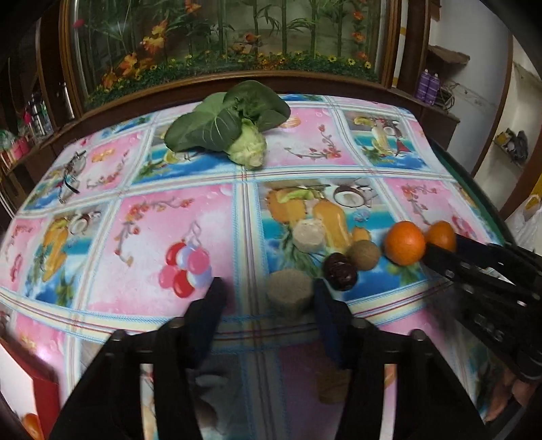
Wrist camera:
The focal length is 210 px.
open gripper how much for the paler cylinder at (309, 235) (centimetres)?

2.1cm.

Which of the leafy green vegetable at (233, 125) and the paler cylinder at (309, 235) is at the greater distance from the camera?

The leafy green vegetable.

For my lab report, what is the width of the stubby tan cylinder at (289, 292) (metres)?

0.025m.

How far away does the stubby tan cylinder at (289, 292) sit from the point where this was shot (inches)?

4.2in.

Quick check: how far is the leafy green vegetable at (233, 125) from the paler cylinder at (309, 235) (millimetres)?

122mm.

